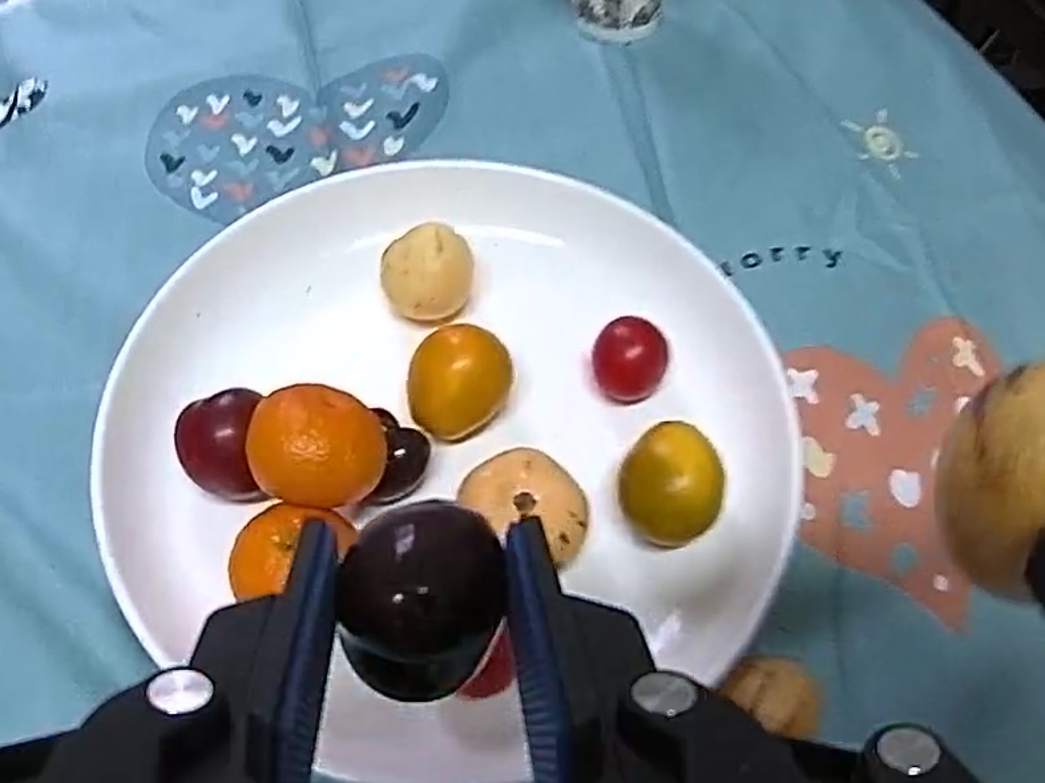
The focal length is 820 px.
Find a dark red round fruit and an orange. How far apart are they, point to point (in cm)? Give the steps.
Dark red round fruit: at (628, 347), depth ≈ 29.8 cm
Orange: at (318, 449), depth ≈ 24.9 cm
Gap across the image ≈ 11.3 cm
Depth gap = 29.8 - 24.9 = 4.9 cm
Distance = √(gap across the image² + depth gap²) = √(11.3² + 4.9²) = 12.3 cm
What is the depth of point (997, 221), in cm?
35.6
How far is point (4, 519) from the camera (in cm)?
28.9
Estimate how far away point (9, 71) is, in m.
0.465
